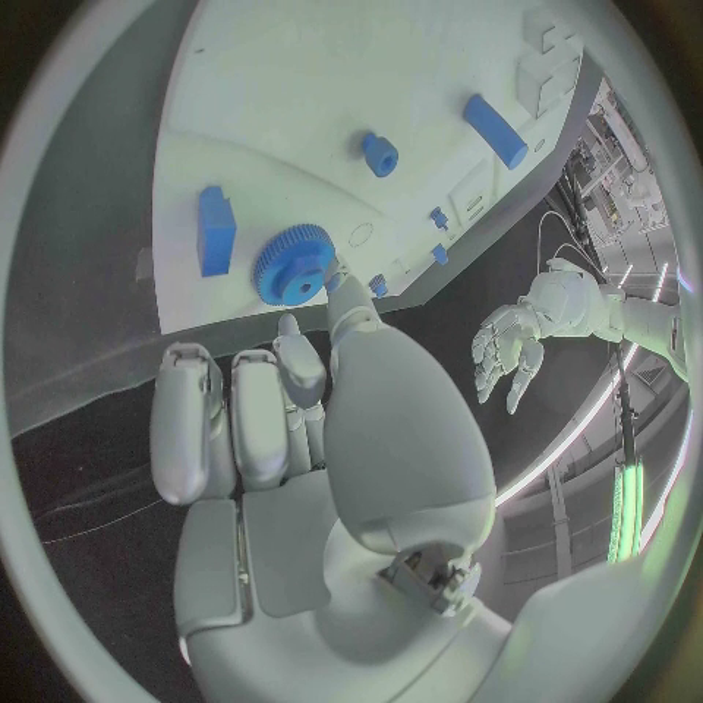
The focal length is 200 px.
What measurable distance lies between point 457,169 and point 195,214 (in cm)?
20.6

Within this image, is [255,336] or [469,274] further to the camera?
[469,274]

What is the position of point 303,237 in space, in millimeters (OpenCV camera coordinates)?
(-25, -55, 111)

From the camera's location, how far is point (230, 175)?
0.063m

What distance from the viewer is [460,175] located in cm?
14.6

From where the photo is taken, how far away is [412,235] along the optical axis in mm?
207

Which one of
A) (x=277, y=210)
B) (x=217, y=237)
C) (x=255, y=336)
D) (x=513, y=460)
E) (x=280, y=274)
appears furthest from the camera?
(x=513, y=460)

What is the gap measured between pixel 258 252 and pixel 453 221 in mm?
254

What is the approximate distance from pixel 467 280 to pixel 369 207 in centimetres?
71.1

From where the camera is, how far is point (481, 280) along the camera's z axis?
624mm

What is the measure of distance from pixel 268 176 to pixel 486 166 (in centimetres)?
21.6

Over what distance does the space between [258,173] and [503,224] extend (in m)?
0.612

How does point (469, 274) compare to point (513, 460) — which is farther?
point (513, 460)

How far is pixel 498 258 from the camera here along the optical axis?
21.86 inches

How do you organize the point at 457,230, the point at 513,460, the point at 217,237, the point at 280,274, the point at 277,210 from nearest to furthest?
the point at 217,237, the point at 277,210, the point at 280,274, the point at 457,230, the point at 513,460

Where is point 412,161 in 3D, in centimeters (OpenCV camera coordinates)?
(4.1, -9.3, 9.5)

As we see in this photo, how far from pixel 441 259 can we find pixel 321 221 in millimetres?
236

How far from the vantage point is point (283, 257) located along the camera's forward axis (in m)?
0.111

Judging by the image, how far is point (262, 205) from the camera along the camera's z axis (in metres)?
0.086

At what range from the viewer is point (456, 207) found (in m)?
0.182

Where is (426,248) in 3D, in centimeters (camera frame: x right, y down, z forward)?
(12.1, -12.2, 26.4)

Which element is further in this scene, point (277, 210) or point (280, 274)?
point (280, 274)

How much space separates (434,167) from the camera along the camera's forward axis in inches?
4.29
